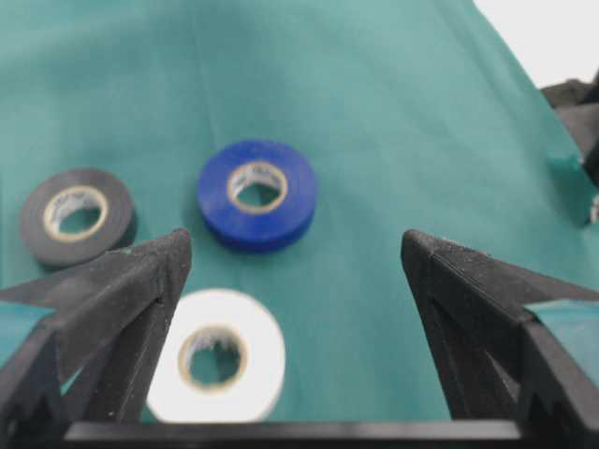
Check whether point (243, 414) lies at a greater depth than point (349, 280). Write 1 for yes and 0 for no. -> 0
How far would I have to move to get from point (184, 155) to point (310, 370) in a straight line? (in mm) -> 173mm
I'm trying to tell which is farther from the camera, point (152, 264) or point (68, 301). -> point (152, 264)
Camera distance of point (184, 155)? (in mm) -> 414mm
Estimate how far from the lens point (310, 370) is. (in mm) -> 336mm
